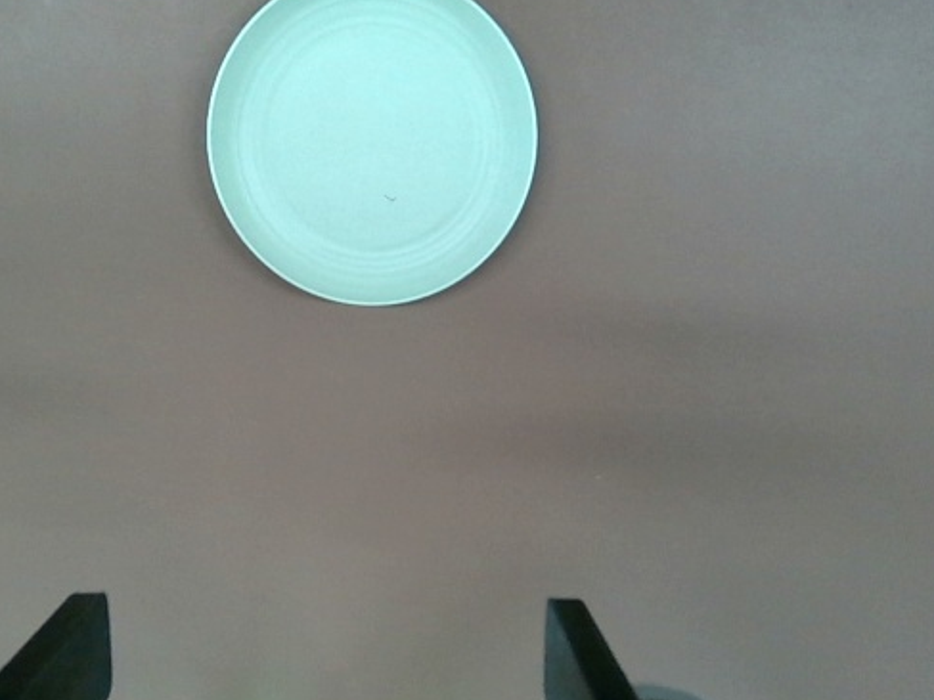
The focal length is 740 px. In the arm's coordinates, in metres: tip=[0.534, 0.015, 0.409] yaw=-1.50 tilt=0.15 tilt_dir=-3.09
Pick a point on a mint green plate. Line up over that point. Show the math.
Mint green plate: pixel (372, 111)
Spot straight below the gripper: (365, 285)
Error right in the image: about 0.006 m
Error up in the image: about 0.123 m
Image right, in the arm's axes = (cos(yaw), sin(yaw)) = (cos(-1.50), sin(-1.50)) = (0.071, -0.997)
Image up, in the arm's axes = (-sin(yaw), cos(yaw)) = (0.997, 0.071)
Move = error right * image right + error up * image up = 0.006 * (0.071, -0.997) + 0.123 * (0.997, 0.071) = (0.123, 0.003) m
New position = tip + move = (0.534, 0.015) + (0.123, 0.003) = (0.657, 0.018) m
Distance to move = sqrt(0.123^2 + 0.003^2) = 0.123 m
Lined up before the move (within 0.02 m)? 0.123 >= 0.02, so no
